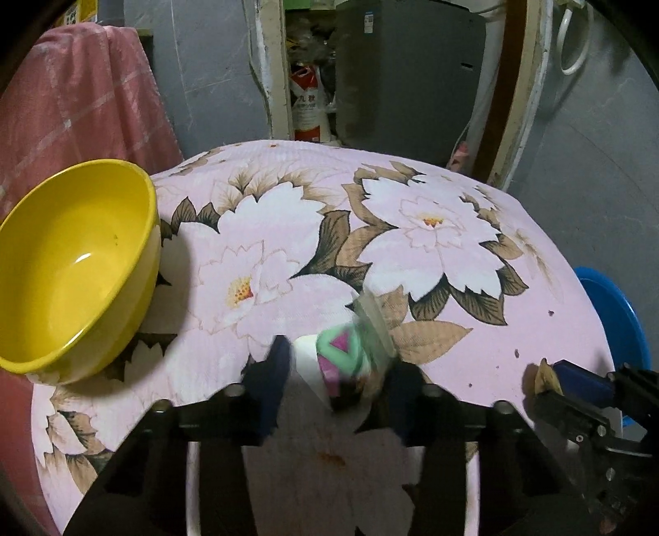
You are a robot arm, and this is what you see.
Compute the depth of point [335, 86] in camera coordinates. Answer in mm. 1121 millimeters.
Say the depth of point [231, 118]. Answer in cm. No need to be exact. 41 centimeters.
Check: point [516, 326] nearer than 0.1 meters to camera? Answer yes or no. No.
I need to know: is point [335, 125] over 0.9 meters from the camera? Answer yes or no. Yes.
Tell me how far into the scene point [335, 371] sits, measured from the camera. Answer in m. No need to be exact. 0.11 meters.
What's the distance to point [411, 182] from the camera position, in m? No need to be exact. 0.17 meters.
